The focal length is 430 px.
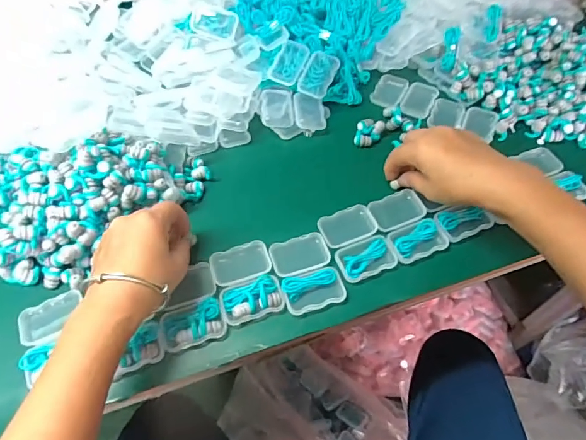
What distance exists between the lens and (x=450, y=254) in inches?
16.67

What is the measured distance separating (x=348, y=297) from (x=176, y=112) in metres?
0.29

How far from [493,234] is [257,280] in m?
0.24

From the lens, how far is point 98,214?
406 mm

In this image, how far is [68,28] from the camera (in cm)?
61.2

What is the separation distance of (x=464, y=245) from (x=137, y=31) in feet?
1.70

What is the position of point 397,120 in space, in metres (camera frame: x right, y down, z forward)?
(0.126, -0.120, 0.515)

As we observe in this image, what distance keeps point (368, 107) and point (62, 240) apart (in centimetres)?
38.6

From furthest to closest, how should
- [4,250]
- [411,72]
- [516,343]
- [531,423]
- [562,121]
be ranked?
[516,343] > [531,423] > [411,72] > [562,121] > [4,250]

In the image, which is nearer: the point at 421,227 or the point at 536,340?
the point at 421,227

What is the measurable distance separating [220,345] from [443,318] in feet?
2.51

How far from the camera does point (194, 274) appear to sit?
40.5 cm

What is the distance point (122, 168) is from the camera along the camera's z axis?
428 millimetres

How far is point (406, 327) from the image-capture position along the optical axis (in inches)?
38.50

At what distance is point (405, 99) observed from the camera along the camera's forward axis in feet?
1.80

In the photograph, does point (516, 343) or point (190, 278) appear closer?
point (190, 278)

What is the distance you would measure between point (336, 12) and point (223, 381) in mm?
840

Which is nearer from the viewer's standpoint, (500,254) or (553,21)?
(500,254)

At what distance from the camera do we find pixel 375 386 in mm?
964

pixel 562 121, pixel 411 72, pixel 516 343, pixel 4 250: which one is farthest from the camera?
pixel 516 343

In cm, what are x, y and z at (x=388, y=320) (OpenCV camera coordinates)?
(22.0, 23.1, 98.5)

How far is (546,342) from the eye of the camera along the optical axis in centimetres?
97.4

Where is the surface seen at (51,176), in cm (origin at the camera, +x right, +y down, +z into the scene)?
(-23.2, -4.2, 41.2)
